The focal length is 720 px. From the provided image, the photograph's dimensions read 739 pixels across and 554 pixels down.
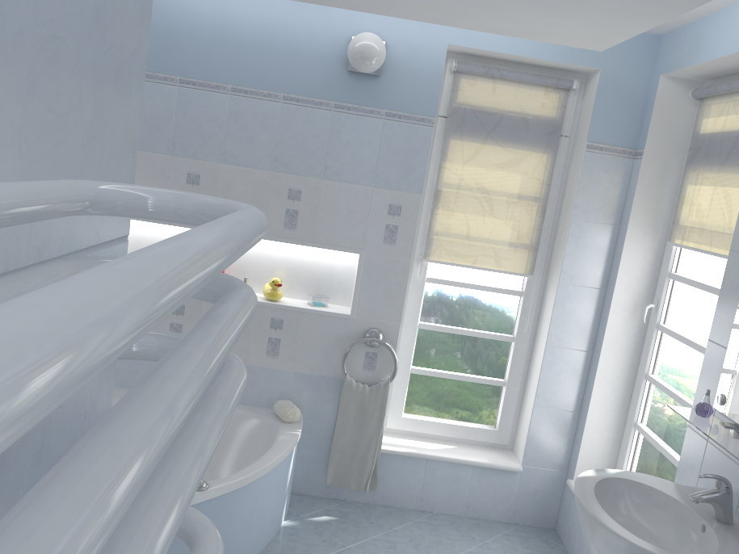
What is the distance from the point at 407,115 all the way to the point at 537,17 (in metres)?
0.96

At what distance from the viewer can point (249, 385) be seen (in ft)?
12.2

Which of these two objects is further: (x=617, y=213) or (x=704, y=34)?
(x=617, y=213)

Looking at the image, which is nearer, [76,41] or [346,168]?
[76,41]

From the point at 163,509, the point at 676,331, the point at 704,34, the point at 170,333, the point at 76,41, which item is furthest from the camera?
the point at 676,331

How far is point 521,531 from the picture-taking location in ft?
12.4

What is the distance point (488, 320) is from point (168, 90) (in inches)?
79.8

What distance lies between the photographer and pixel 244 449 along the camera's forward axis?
359 centimetres

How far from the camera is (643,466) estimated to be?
11.3 ft

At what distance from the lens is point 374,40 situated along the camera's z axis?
3277mm

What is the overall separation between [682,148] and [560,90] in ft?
2.17

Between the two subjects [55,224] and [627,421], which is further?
[627,421]

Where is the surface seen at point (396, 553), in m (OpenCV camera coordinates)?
(0.13, 1.31, 3.37)

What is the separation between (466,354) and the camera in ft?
12.9

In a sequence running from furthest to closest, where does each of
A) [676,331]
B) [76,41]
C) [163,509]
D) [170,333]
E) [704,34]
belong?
[676,331], [704,34], [76,41], [170,333], [163,509]

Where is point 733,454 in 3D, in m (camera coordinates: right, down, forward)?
(1.05, 0.51, 2.08)

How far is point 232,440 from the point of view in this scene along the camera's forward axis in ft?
11.9

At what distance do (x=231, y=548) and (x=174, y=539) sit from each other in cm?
34

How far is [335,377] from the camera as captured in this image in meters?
3.72

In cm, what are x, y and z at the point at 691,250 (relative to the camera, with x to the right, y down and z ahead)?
(147, -12, 329)

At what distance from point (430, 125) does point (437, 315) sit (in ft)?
3.34

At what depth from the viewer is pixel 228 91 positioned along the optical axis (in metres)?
3.49

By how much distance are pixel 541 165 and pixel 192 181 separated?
1.79 m
